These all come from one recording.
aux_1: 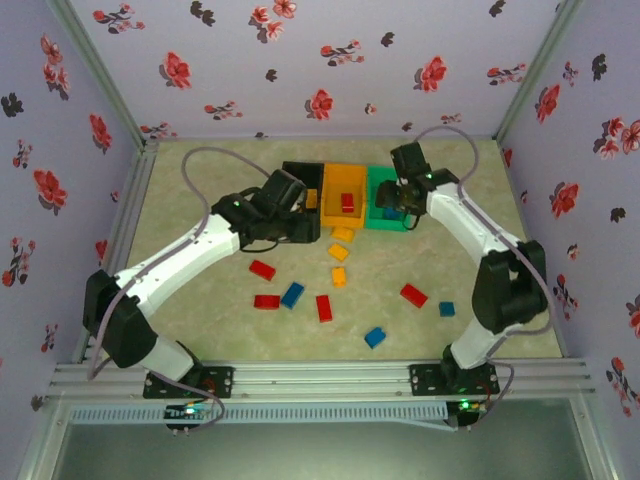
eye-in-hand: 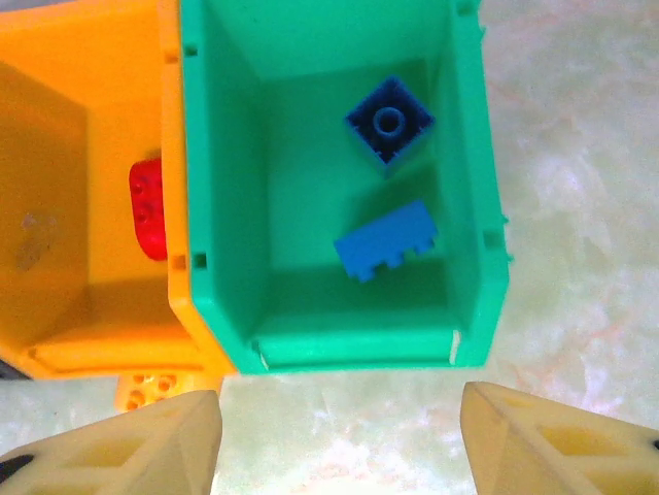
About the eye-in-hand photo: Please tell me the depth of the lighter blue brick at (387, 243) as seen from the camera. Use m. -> 0.193
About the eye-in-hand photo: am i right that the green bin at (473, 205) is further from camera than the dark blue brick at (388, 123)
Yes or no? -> No
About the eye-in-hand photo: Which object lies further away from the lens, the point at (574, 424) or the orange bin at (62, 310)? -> orange bin at (62, 310)
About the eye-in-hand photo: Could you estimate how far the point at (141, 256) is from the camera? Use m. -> 0.247
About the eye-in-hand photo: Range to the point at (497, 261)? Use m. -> 0.144
